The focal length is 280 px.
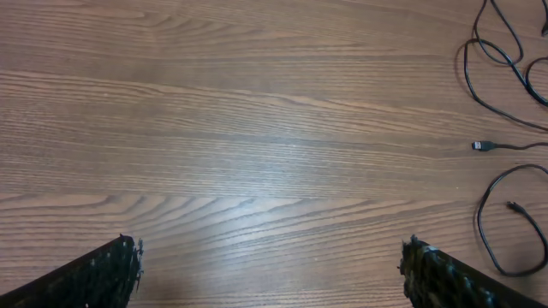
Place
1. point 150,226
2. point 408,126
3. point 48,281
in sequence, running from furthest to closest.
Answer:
point 408,126
point 150,226
point 48,281

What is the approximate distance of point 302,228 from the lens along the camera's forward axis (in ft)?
1.265

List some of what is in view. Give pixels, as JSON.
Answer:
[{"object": "cables", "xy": [502, 59]}]

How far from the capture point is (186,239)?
1.147 ft

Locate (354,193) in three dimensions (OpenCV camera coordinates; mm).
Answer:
(119, 59, 418)

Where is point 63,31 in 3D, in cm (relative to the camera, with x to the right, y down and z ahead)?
(-30.0, -17.4, 38.9)

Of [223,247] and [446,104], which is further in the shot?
[446,104]

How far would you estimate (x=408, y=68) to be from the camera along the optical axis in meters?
0.512

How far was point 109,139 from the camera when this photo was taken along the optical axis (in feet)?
1.189

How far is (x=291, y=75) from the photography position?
452 mm

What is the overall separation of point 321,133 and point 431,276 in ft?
1.180

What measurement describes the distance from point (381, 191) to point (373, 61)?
9.29 inches

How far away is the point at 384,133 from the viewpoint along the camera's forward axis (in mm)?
460

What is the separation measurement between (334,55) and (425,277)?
45.3 cm

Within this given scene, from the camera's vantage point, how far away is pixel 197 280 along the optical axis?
1.113 ft

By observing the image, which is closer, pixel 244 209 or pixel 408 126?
pixel 244 209

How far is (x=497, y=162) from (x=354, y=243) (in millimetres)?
324

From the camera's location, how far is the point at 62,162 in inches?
13.48
